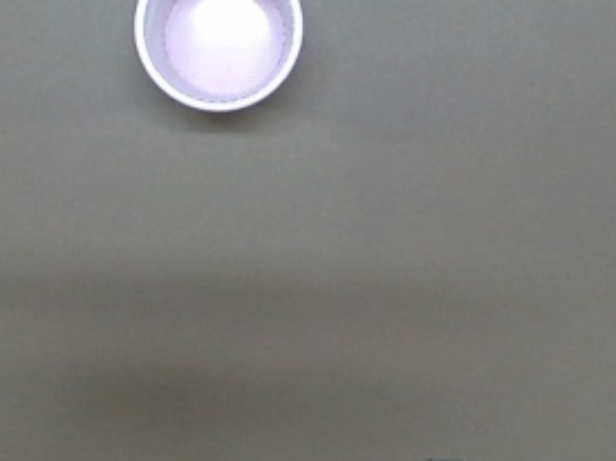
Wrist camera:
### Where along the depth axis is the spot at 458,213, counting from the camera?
0.576 m

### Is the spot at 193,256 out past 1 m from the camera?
nope

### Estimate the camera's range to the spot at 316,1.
0.544 m

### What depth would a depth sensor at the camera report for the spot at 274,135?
0.557 m

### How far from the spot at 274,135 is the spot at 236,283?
0.100 m

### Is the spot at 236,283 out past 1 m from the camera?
nope

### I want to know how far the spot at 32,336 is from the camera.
0.568 m

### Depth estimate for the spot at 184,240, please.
0.565 m

